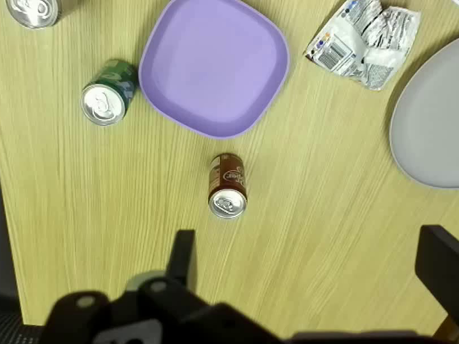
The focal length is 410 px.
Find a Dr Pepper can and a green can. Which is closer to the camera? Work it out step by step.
Dr Pepper can: pixel (228, 180), depth ~ 59.3 cm
Green can: pixel (113, 90), depth ~ 49.6 cm
Depths: 49.6 < 59.3
Closer: green can
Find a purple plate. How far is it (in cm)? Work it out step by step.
Position in the image: (215, 64)
Opposite edges: (152, 31), (274, 98)
Apparent size = sqrt((274 - 152)**2 + (98 - 31)**2) = 139 px
True size ~ 18.5 cm
Depth = focal length * true size / apparent size = 410 * 18.5 / 139 = 54.6 cm
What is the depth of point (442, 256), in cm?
14.0
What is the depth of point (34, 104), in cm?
60.9
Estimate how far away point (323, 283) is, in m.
0.824
